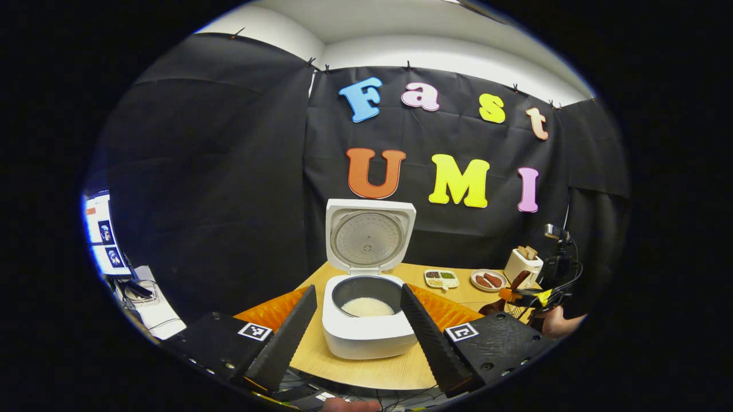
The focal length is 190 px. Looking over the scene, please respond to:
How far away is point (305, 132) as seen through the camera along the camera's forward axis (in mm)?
908

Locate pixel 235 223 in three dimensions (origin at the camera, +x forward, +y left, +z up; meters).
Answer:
(0.634, 0.556, -0.074)

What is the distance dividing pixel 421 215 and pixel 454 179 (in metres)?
0.273

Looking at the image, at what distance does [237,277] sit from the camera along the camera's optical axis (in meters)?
0.633

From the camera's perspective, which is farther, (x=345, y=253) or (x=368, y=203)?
(x=345, y=253)

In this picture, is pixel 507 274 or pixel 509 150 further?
pixel 509 150

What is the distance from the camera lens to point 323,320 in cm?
26.3

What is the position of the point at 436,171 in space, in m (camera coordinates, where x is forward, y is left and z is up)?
(0.852, -0.353, 0.206)

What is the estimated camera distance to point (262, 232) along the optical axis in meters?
0.758

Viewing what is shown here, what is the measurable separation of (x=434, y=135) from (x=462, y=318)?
0.945 m

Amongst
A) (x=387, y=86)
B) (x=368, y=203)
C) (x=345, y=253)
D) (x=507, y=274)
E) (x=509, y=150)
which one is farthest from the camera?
(x=387, y=86)

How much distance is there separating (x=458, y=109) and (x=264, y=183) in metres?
1.086

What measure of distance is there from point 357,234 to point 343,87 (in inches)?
39.07

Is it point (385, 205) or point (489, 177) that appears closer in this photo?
point (385, 205)

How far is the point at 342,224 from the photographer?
0.438 metres

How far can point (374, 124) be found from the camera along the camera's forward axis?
0.875 meters

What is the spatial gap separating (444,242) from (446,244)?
0.058ft

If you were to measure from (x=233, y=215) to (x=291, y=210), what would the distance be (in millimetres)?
324

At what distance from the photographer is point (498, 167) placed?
2.470ft

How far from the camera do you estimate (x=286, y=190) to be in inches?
33.86

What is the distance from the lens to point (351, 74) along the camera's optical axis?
0.836 m

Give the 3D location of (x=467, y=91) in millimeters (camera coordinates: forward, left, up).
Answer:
(718, -581, 761)

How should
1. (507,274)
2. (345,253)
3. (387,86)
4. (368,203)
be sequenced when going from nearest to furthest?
1. (368,203)
2. (345,253)
3. (507,274)
4. (387,86)
